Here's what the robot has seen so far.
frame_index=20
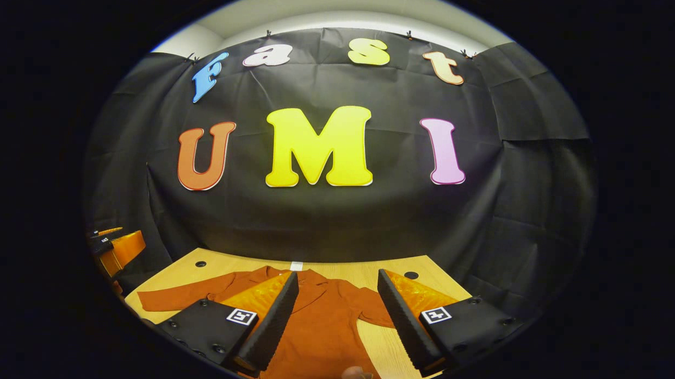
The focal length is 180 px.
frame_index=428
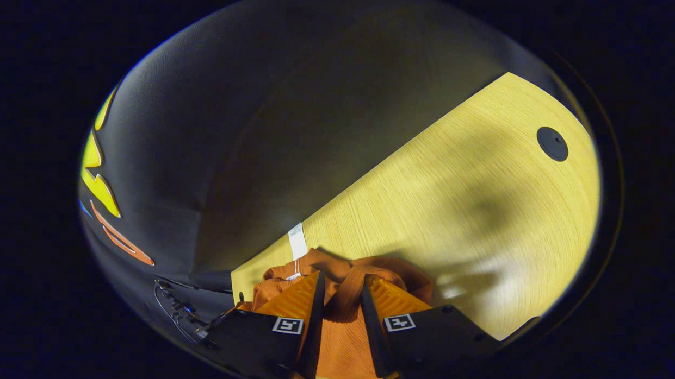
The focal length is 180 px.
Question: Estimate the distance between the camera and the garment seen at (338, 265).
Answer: 23.4 cm

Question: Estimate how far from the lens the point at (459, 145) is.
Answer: 19.6 cm

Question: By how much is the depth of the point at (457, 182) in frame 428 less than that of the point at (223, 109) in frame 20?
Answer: 36.1 cm

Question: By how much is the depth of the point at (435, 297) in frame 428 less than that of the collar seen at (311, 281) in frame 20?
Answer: 35.4 cm

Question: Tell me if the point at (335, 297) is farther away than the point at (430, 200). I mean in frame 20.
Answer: no

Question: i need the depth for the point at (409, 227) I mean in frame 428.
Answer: 20.6 cm

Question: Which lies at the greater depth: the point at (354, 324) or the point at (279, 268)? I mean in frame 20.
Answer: the point at (279, 268)

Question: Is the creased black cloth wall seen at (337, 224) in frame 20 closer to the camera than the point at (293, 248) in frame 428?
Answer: no

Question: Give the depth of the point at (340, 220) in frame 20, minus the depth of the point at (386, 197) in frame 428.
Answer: 34.6 cm

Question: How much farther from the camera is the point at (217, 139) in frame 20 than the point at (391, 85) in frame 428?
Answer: 40.8 cm

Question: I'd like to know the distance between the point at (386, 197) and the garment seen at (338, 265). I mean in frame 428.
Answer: 13.6 cm

